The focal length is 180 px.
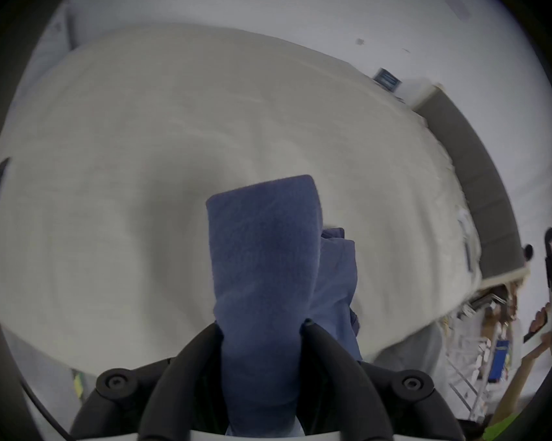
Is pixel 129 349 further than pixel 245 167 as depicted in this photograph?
No

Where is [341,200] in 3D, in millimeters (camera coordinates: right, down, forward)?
(106, -33, 287)

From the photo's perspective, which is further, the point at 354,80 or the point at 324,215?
the point at 354,80

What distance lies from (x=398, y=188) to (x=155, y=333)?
1.731 feet

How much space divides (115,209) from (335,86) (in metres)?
0.649

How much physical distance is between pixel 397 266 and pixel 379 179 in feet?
0.609

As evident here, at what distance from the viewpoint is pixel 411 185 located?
420mm

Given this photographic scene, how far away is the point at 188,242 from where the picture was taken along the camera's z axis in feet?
0.607

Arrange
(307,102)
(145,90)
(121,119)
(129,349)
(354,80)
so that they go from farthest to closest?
(354,80) > (307,102) > (145,90) > (121,119) > (129,349)

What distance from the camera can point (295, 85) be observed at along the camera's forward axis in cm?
37.8

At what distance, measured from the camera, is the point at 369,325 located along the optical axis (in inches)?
9.20

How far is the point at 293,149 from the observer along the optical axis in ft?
0.937

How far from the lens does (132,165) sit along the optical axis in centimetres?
18.5

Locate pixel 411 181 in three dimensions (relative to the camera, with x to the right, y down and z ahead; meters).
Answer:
(0.384, -0.114, 0.427)

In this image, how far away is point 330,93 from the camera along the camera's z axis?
43.5cm

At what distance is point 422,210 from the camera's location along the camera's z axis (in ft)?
1.329

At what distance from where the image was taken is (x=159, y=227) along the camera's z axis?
0.178 m

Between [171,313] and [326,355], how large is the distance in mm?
165

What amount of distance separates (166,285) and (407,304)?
405mm

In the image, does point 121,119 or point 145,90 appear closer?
point 121,119

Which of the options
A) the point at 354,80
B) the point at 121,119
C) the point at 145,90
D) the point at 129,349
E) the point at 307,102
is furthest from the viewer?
the point at 354,80

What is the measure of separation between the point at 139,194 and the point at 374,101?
0.809 meters

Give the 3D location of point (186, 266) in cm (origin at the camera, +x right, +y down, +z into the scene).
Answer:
(-9.5, 4.8, 17.7)
